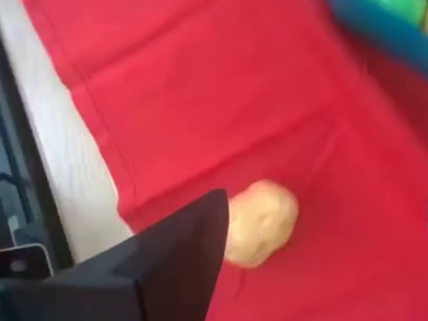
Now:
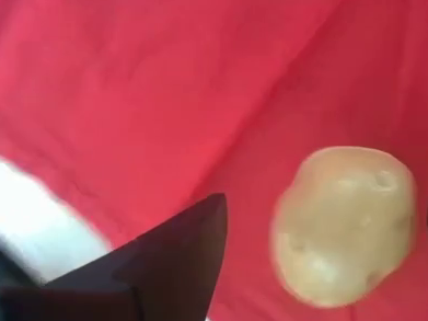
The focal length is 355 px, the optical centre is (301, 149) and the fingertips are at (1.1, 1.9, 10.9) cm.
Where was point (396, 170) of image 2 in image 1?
[292, 199]
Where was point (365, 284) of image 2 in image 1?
[256, 247]
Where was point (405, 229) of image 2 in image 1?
[285, 227]
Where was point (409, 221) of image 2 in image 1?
[288, 226]
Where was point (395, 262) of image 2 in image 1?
[277, 243]
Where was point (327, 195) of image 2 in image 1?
[256, 199]
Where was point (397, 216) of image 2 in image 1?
[283, 219]
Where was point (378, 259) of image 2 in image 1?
[268, 236]
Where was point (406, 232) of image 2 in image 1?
[285, 230]
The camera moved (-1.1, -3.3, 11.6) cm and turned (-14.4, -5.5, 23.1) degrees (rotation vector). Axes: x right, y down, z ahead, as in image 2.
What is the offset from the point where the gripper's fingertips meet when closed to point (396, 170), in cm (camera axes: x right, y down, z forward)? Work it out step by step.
In image 1: (292, 199)
Lens distortion: small
Without the rotation = (292, 199) rotated by (14.4, 5.5, -23.1) degrees = (328, 104)
Disparity in x = 328 − 396 = -68 px
Pixels from centre = 328 − 301 = 27 px
Depth = (focal length × move right − pixels from centre × move ahead) ÷ disparity = (355 × (-1.1) − 27 × 11.6) ÷ (-68) = (-390.5 − 313.2) ÷ (-68) = -703.7 ÷ (-68) = 10.3 cm
Right of the camera = (x − centre x) × depth ÷ focal length = (396 − 301) × 10.3 ÷ 355 = 2.8 cm
Down from the camera = (y − centre y) × depth ÷ focal length = (170 − 149) × 10.3 ÷ 355 = 0.6 cm
Offset = (right, down, depth) − fingertips = (2.8, 0.6, 10.3) − (1.1, 1.9, 10.9) = (1.7, -1.3, -0.6) cm
Between the fingers? maybe
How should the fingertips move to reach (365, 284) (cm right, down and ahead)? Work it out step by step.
In image 1: (256, 247)
Lens distortion: small
Without the rotation = (256, 247) rotated by (14.4, 5.5, -23.1) degrees = (314, 160)
Disparity in y = 160 − 284 = -124 px
Pixels from centre = 160 − 149 = 11 px
Depth = (focal length × move down − pixels from centre × move ahead) ÷ disparity = (355 × (-3.3) − 11 × 11.6) ÷ (-124) = (-1171.5 − 127.6) ÷ (-124) = -1299.1 ÷ (-124) = 10.5 cm
Right of the camera = (x − centre x) × depth ÷ focal length = (365 − 301) × 10.5 ÷ 355 = 1.9 cm
Down from the camera = (y − centre y) × depth ÷ focal length = (284 − 149) × 10.5 ÷ 355 = 4.0 cm
Offset = (right, down, depth) − fingertips = (1.9, 4.0, 10.5) − (1.1, 1.9, 10.9) = (0.8, 2.1, -0.4) cm
Between the fingers? no
